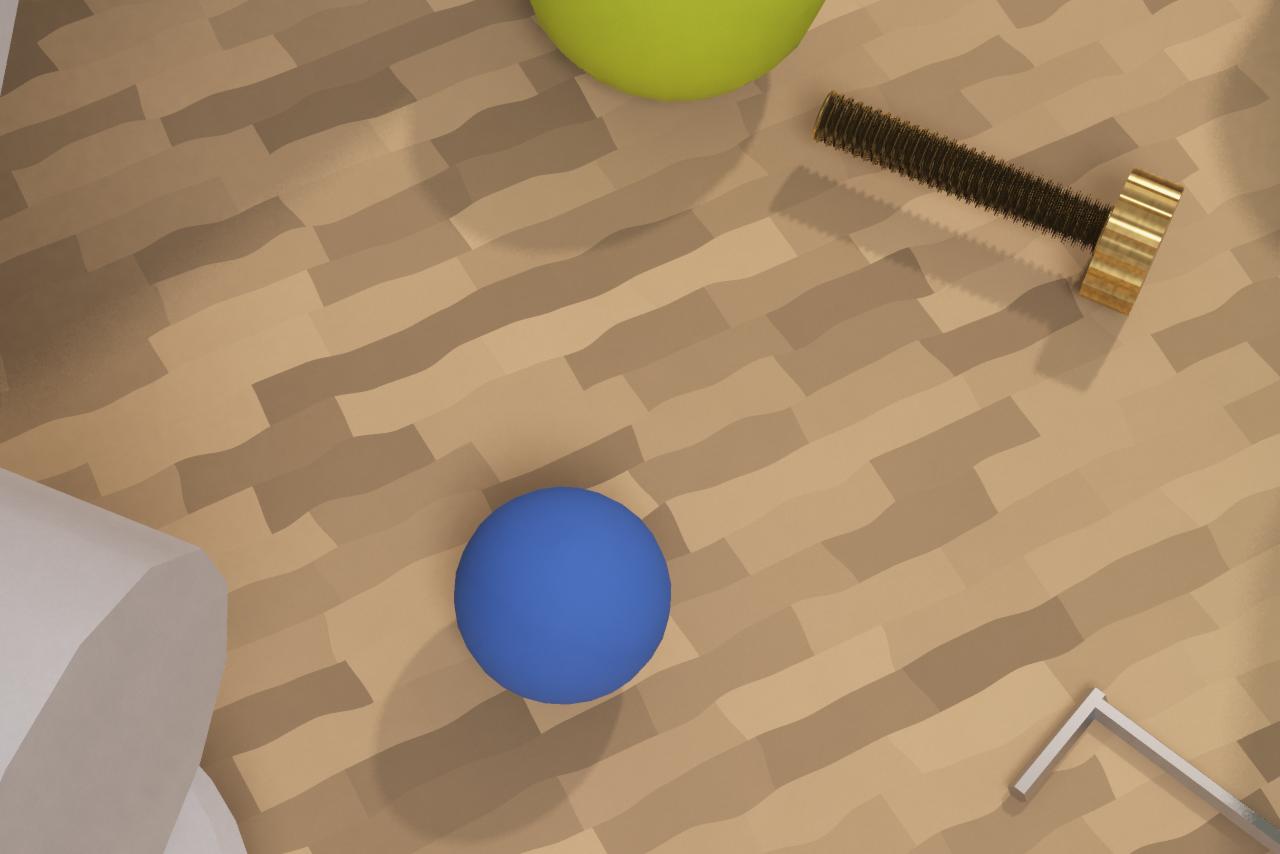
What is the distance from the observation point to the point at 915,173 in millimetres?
501

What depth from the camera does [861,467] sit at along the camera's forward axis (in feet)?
1.571

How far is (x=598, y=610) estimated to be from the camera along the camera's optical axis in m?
0.420

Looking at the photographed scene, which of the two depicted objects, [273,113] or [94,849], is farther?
[273,113]

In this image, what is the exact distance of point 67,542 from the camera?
0.286 m

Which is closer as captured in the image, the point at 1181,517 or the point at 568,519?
the point at 568,519

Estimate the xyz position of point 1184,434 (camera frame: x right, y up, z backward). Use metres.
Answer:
(0.111, -0.002, -0.487)

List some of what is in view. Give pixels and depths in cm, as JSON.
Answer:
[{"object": "bolt", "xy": [1017, 195], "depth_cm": 49.4}]

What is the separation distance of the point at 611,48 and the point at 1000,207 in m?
0.087

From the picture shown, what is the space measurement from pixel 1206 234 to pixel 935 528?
0.316 ft

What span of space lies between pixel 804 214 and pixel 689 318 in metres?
0.037

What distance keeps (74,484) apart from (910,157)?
0.183 metres

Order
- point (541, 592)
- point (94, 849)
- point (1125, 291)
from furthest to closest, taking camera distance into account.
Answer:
point (1125, 291) > point (541, 592) > point (94, 849)

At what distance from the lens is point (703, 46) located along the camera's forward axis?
484 millimetres

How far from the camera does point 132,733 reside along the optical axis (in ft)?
0.992

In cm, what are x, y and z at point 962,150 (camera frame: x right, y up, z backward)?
(6.7, 5.7, -49.6)

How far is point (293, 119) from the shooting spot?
1.691 ft

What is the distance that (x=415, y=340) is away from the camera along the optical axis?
19.24 inches
